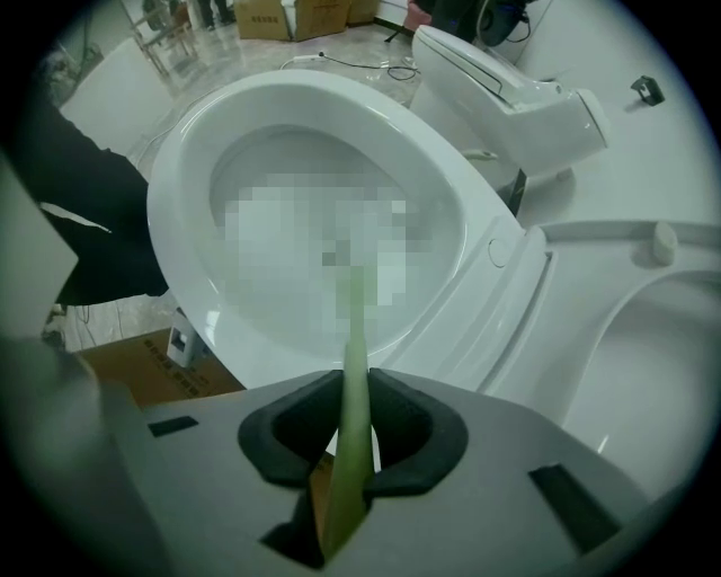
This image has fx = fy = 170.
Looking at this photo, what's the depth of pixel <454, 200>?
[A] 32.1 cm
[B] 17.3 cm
[B]
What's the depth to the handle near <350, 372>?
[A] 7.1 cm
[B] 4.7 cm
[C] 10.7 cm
[C]
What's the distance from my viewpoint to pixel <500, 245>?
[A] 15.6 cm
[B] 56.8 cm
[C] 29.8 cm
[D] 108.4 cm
[A]
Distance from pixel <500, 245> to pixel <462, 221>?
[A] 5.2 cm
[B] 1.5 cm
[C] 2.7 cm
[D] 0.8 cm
[A]
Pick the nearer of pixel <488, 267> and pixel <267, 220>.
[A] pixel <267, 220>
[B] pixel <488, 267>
[B]
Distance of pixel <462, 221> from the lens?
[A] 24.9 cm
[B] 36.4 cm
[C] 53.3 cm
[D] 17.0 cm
[D]
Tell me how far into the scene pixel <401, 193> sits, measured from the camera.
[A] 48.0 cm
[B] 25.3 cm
[B]
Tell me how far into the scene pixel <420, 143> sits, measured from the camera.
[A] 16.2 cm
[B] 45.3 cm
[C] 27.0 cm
[A]
